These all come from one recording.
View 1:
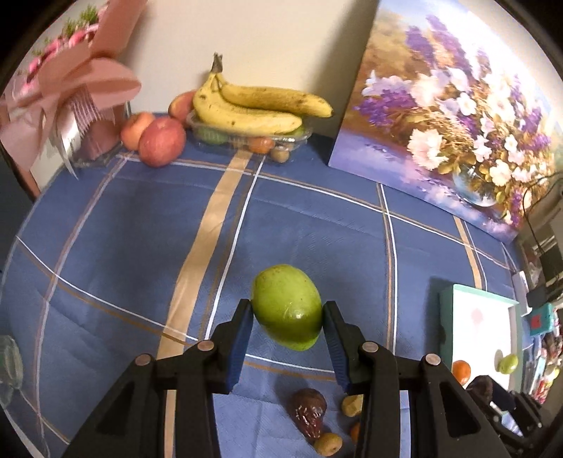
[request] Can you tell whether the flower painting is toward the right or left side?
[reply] right
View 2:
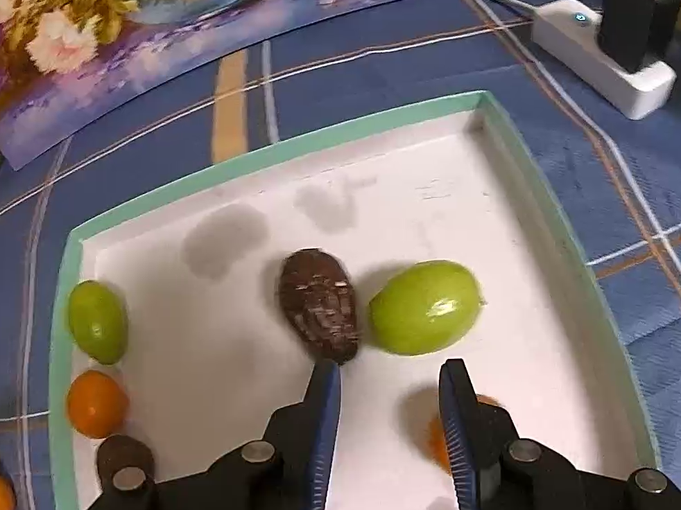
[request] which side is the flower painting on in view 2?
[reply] left
